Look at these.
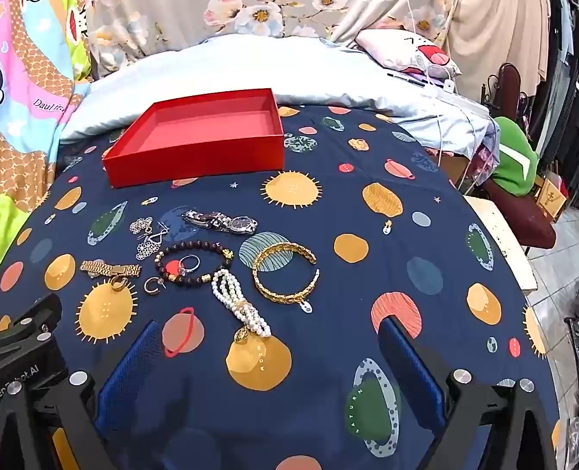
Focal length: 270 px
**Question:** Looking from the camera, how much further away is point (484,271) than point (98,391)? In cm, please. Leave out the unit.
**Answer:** 17.7

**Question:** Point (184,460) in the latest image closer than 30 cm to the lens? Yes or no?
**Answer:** Yes.

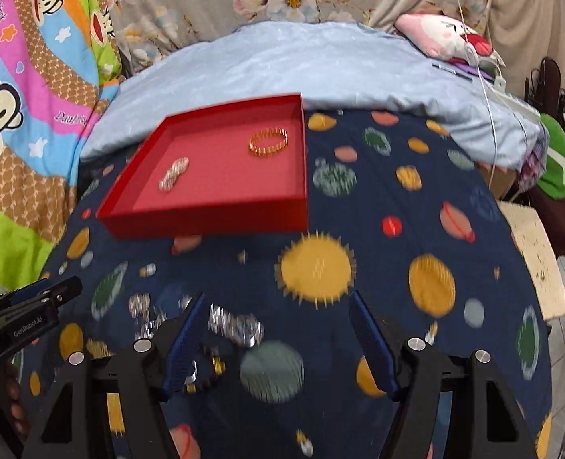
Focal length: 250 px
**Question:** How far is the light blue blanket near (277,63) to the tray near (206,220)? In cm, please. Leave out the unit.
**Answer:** 51.0

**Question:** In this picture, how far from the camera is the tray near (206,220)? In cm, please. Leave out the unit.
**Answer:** 22.7

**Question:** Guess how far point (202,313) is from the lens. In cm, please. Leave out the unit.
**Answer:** 10.0

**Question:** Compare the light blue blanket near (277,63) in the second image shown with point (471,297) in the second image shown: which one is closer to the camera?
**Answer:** point (471,297) in the second image shown

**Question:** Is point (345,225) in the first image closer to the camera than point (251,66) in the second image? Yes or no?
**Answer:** Yes.

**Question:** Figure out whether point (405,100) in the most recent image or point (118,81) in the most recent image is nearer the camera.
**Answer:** point (405,100) in the most recent image

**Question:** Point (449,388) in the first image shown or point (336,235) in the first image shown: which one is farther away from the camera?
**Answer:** point (336,235) in the first image shown

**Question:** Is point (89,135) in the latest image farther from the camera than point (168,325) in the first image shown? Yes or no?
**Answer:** Yes.

